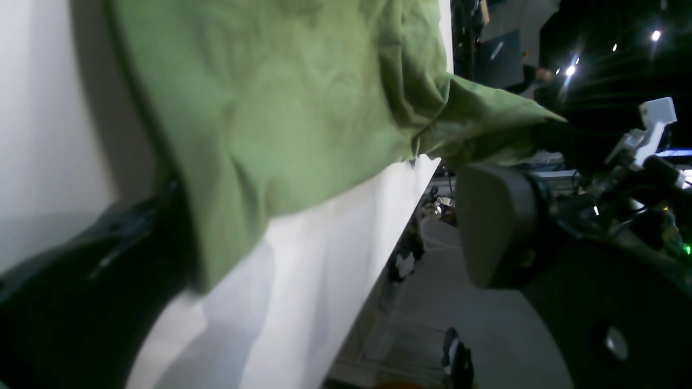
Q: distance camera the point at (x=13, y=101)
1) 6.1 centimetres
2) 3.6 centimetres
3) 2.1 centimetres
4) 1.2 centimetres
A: 1
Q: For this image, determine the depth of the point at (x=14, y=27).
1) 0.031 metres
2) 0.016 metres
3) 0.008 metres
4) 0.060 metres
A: 4
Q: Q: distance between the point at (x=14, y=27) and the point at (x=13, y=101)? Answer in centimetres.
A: 1.5 centimetres
